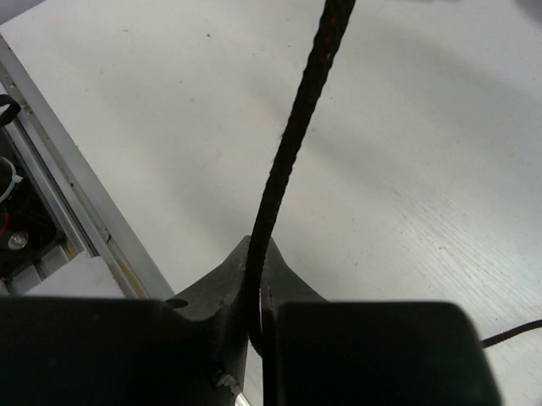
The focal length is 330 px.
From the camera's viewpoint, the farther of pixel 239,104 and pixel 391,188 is pixel 239,104.
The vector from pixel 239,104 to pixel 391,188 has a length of nineteen centimetres.
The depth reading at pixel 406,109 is thirty-four centimetres.
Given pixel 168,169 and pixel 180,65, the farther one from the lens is pixel 180,65.
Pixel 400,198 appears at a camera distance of thirty centimetres.
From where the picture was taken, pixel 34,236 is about thirty-two centimetres away.
